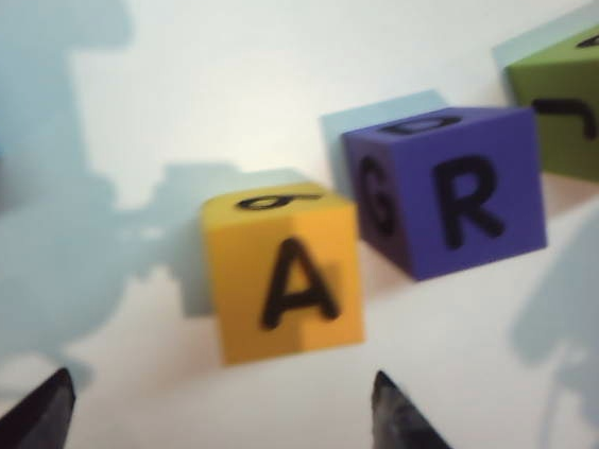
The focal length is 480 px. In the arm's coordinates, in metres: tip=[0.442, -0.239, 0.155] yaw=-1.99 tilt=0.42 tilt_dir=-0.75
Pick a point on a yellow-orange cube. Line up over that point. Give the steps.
Yellow-orange cube: at (278, 242)
Where the gripper would land: (213, 294)
Error right in the picture ~ 0.020 m
Error up in the picture ~ 0.017 m
Picture right, in the arm's axes = (cos(yaw), sin(yaw)) = (cos(-1.99), sin(-1.99)) = (-0.407, -0.913)
Picture up, in the arm's axes = (-sin(yaw), cos(yaw)) = (0.913, -0.407)
Move = error right * picture right + error up * picture up = 0.020 * (-0.407, -0.913) + 0.017 * (0.913, -0.407) = (0.007, -0.025) m
New position = tip + move = (0.442, -0.239) + (0.007, -0.025) = (0.449, -0.264) m
Distance to move = sqrt(0.007**2 + (-0.025)**2) = 0.026 m
Lined up to begin with (within 0.02 m)? 0.026 >= 0.02, so no
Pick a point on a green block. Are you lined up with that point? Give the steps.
Green block: at (554, 80)
Where the gripper would land: (213, 294)
Error right in the picture ~ 0.127 m
Error up in the picture ~ 0.074 m
Picture right, in the arm's axes = (cos(yaw), sin(yaw)) = (cos(-1.99), sin(-1.99)) = (-0.407, -0.913)
Picture up, in the arm's axes = (-sin(yaw), cos(yaw)) = (0.913, -0.407)
Move = error right * picture right + error up * picture up = 0.127 * (-0.407, -0.913) + 0.074 * (0.913, -0.407) = (0.016, -0.146) m
New position = tip + move = (0.442, -0.239) + (0.016, -0.146) = (0.458, -0.385) m
Distance to move = sqrt(0.016**2 + (-0.146)**2) = 0.147 m
Lined up (within 0.02 m)? 0.147 >= 0.02, so no
